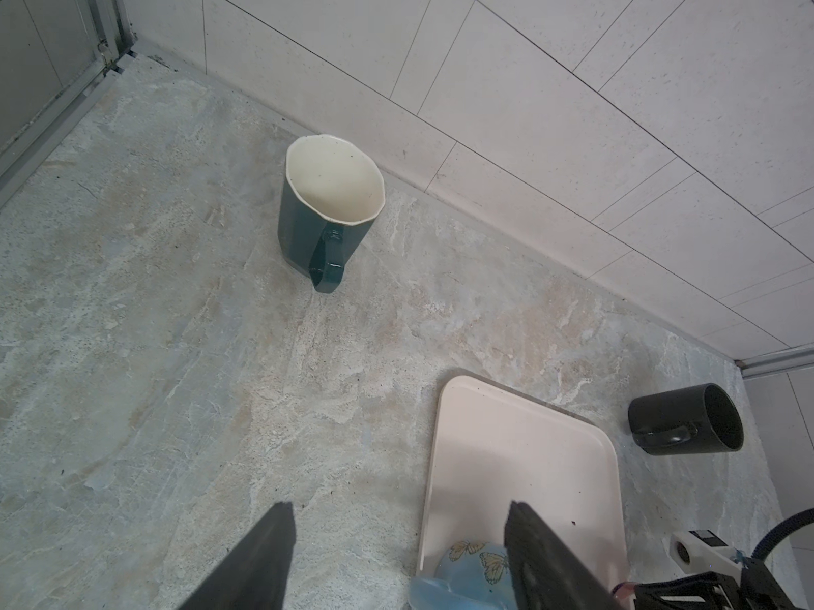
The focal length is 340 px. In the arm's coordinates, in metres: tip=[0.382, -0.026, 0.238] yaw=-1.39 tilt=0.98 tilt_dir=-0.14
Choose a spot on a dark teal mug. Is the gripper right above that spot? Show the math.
Dark teal mug: at (333, 197)
Where the gripper would land: (279, 508)
Error right in the image ≈ 0.007 m
Error up in the image ≈ 0.260 m
Image right, in the arm's axes = (cos(yaw), sin(yaw)) = (cos(-1.39), sin(-1.39)) = (0.180, -0.984)
Image up, in the arm's axes = (-sin(yaw), cos(yaw)) = (0.984, 0.180)
Move = error right × image right + error up × image up = 0.007 × (0.180, -0.984) + 0.260 × (0.984, 0.180) = (0.257, 0.040) m
Goal = tip + move = (0.382, -0.026) + (0.257, 0.040) = (0.639, 0.014) m
Length of the move = √(0.257² + 0.040²) = 0.260 m
Lined up (within 0.02 m)? 0.260 ≥ 0.02, so no
